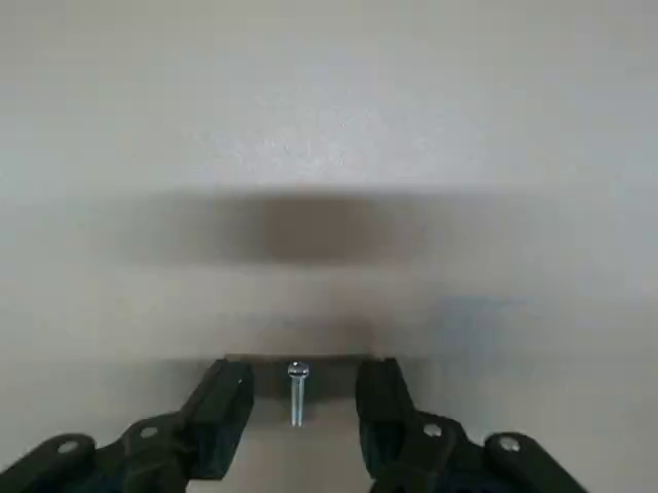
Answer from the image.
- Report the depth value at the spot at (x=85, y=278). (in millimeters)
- Approximately 162 millimeters.
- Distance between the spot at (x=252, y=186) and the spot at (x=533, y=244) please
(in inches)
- Approximately 4.5 inches.
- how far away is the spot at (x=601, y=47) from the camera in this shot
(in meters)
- Approximately 0.149 meters.
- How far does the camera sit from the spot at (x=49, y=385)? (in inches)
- Approximately 6.6 inches.
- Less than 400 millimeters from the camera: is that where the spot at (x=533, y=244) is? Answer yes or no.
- Yes.
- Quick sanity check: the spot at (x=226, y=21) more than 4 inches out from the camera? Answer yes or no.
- Yes.
